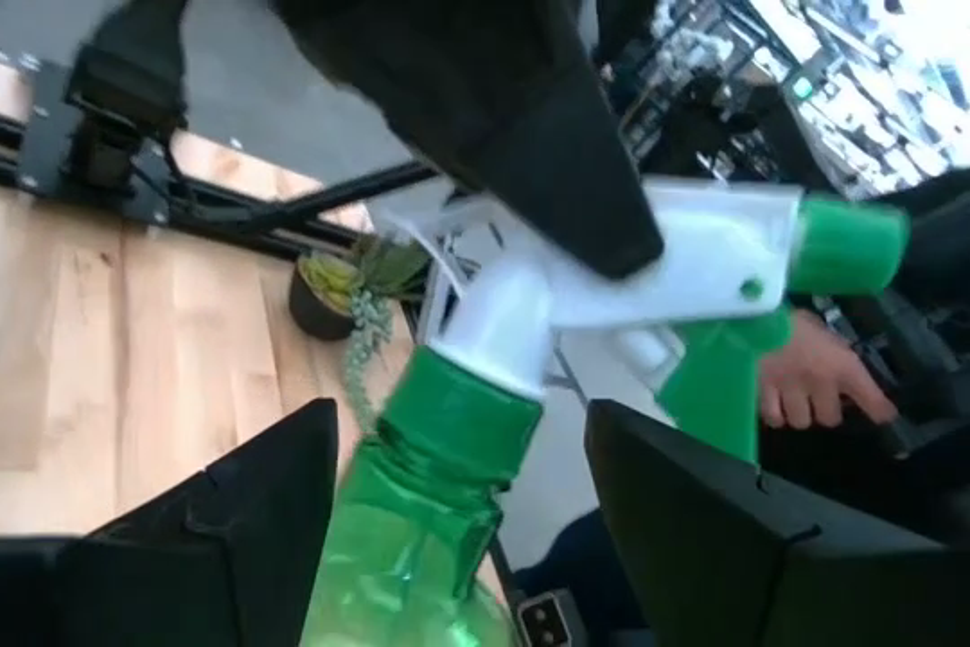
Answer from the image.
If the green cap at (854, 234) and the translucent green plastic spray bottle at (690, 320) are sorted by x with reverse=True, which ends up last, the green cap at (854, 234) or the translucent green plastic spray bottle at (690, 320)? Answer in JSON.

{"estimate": "the translucent green plastic spray bottle"}

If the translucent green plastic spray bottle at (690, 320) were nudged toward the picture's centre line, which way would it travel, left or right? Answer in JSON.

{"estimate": "left"}

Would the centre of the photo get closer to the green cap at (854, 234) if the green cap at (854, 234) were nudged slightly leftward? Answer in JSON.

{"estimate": "yes"}

